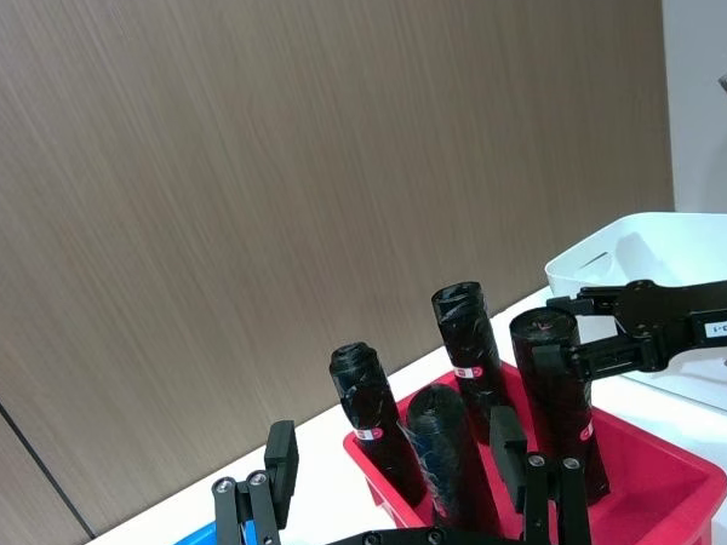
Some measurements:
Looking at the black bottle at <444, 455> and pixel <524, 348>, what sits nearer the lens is the black bottle at <444, 455>.
